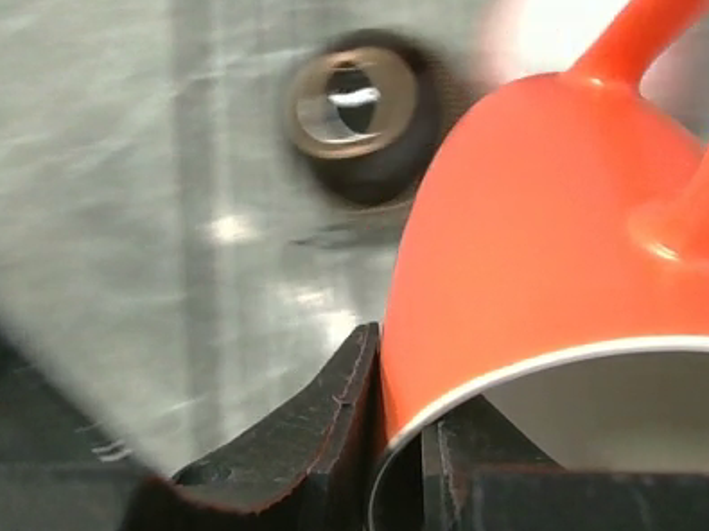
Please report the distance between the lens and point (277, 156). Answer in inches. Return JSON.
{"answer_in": 18.0}
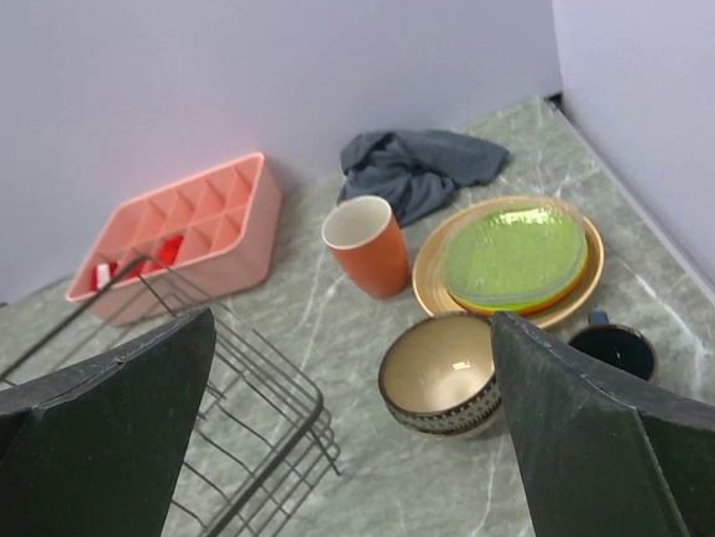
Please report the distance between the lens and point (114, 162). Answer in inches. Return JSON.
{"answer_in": 32.0}
